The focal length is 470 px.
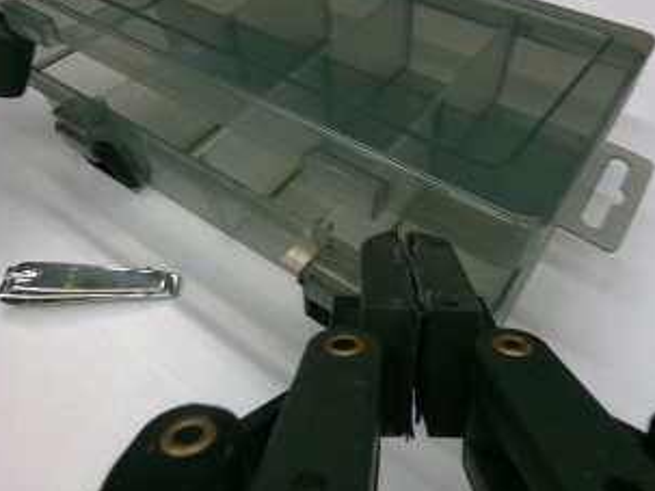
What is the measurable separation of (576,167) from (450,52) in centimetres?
10.6

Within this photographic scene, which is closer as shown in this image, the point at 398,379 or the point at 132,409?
the point at 398,379

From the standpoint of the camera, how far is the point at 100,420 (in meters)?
0.142

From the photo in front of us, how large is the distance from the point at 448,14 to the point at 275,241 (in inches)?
5.05

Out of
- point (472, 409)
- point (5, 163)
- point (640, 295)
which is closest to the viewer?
point (472, 409)

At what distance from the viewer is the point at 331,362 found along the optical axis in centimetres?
6.5

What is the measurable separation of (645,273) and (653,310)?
0.014 m

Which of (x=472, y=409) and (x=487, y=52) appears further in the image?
(x=487, y=52)

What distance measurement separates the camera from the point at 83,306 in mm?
165

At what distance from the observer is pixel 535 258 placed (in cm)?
12.4

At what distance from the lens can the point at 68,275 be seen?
0.161m

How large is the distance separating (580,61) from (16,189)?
23.1cm

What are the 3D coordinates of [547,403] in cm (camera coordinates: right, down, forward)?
(2.7, 1.9, 5.6)

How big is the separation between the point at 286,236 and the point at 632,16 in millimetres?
242

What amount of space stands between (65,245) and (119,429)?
77mm

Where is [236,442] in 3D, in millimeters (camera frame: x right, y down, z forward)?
(-11, 23, 57)

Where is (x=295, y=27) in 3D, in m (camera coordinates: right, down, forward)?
(-0.015, -0.104, 0.224)

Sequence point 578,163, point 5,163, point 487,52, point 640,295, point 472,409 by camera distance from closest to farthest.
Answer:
point 472,409, point 578,163, point 640,295, point 487,52, point 5,163

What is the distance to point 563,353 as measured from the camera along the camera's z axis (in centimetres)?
14.1

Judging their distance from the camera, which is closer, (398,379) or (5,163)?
(398,379)

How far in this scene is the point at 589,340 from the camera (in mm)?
143

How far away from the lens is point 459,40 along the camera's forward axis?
203 mm

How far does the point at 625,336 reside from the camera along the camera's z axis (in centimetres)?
14.2
